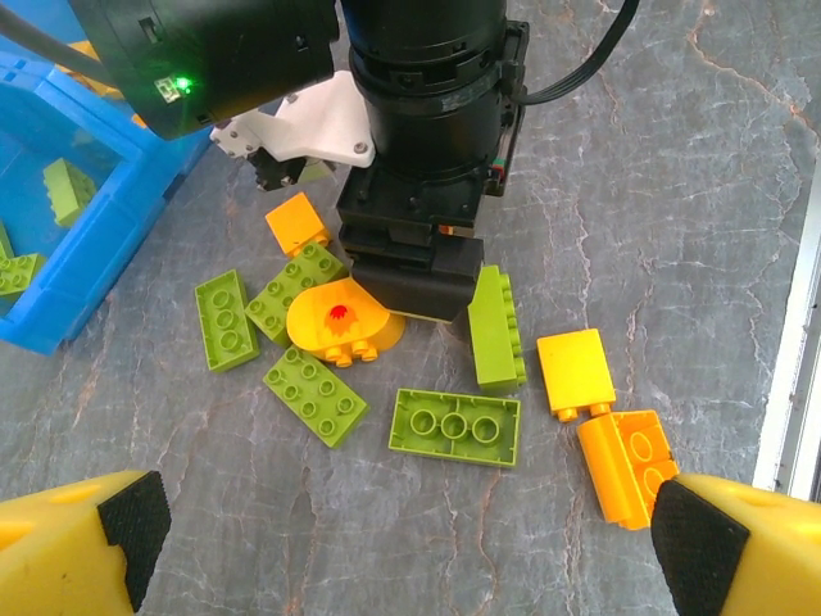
Query: Mirror this picture across its horizontal midline: is the orange block at (625, 448) now right or left of centre?
Result: Right.
Query: If you stood facing the lens, would the orange block at (625, 448) be on your right compared to the orange lego at (338, 324)?
Result: No.
Query: Would the studded green brick at (228, 336) get closer to the centre if the camera's view shifted left?
Result: Yes.
Query: A laser rangefinder at the camera fires one pulse that strikes both the studded green brick at (228, 336) and the orange block at (625, 448). Does the reflection off the studded green brick at (228, 336) come back earlier?
Result: No.
Query: To come at the orange lego at (338, 324) from its side facing the gripper, should you approach it from its left or right, in the camera's view?
Result: Right.
